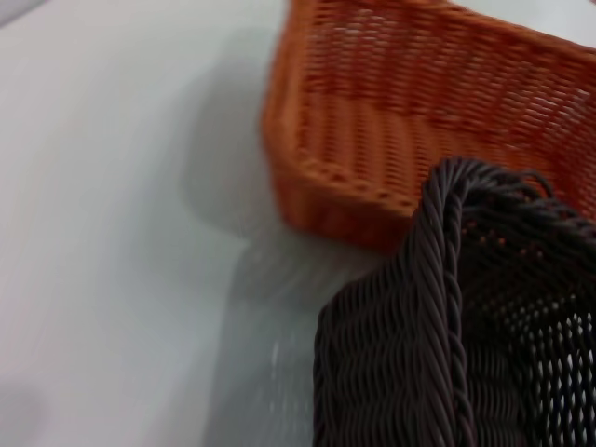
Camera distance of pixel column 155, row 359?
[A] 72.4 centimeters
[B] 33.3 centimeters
B
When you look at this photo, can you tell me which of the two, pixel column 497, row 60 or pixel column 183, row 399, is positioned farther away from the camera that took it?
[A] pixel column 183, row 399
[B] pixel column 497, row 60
B
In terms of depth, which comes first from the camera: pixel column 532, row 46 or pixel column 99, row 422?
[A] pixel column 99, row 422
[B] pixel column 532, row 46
A
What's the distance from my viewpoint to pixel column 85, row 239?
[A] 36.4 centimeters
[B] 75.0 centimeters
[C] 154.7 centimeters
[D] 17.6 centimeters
A
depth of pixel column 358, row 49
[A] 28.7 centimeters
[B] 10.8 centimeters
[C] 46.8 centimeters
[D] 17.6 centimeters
C
